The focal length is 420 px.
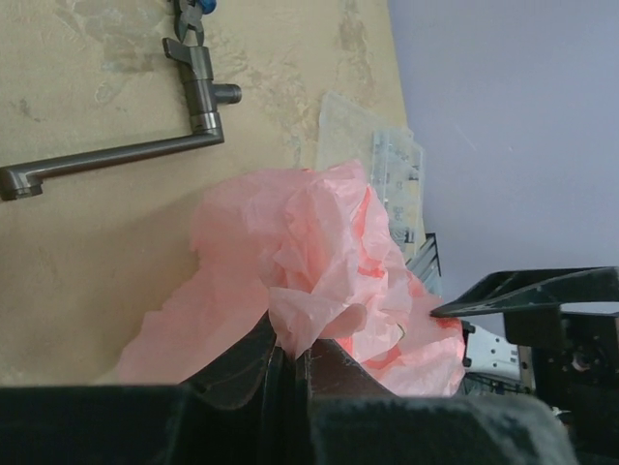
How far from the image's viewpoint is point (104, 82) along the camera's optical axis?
0.34 metres

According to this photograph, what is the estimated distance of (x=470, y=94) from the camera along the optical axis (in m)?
0.73

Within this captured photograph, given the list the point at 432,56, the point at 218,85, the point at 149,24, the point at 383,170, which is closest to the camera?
the point at 149,24

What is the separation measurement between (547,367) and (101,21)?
0.45m

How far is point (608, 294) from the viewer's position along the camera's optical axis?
0.850ft

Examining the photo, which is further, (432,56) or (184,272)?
(432,56)

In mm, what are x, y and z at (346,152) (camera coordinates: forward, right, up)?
(617, 56, 118)

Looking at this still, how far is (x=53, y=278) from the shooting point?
30.6 centimetres

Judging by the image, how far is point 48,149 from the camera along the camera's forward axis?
0.30 m

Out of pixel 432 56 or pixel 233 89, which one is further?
pixel 432 56

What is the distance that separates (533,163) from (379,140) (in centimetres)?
27.8

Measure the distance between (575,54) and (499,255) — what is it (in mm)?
369

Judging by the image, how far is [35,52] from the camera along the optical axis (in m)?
0.30

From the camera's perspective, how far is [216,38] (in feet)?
1.40

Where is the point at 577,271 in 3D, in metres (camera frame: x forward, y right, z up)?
(0.276, 0.183, -0.027)

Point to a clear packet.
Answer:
[371,145]

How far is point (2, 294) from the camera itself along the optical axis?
282 millimetres

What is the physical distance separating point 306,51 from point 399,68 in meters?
0.30
